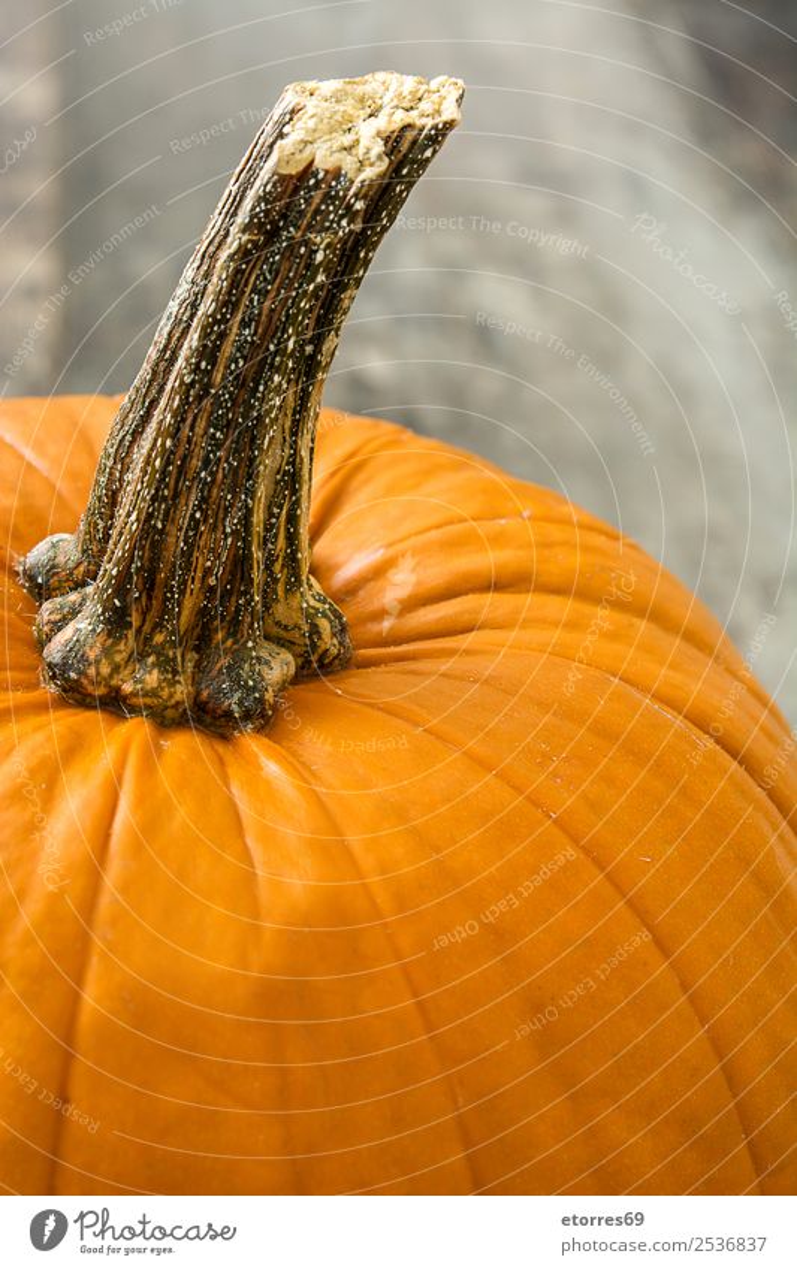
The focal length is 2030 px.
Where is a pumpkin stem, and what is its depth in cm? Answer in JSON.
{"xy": [237, 426], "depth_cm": 35.7}
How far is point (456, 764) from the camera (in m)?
0.365
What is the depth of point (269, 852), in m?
0.344
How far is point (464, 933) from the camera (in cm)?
34.5
